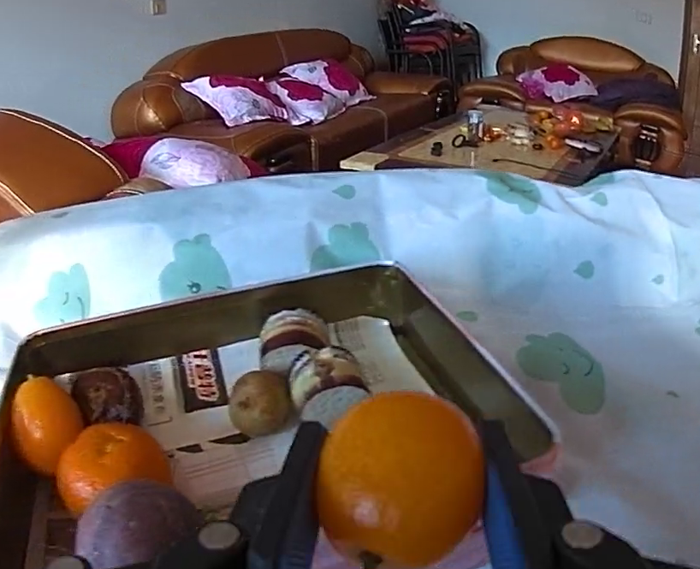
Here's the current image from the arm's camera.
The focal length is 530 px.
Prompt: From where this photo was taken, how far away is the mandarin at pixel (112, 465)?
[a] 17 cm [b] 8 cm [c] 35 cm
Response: [a]

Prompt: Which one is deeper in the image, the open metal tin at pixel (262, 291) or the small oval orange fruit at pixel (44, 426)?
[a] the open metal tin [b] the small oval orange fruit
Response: [a]

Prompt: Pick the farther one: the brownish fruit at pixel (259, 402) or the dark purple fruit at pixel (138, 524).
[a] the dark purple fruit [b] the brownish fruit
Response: [b]

